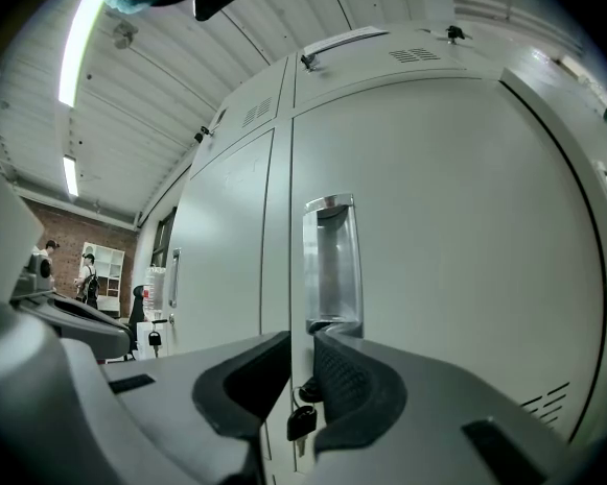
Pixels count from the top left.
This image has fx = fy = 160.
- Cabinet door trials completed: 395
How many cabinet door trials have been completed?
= 395 cabinet door trials have been completed.
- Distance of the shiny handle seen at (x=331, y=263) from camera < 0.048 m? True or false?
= false
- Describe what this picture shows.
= A wide-angle view shows a gripper in front of pale metal cabinets with a recessed handle and hanging keys, while people stand near a brick wall in the background.
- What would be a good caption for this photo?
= A gripper faces a pale metal cabinet in a bright room.
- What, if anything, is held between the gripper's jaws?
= Nothing clearly visible
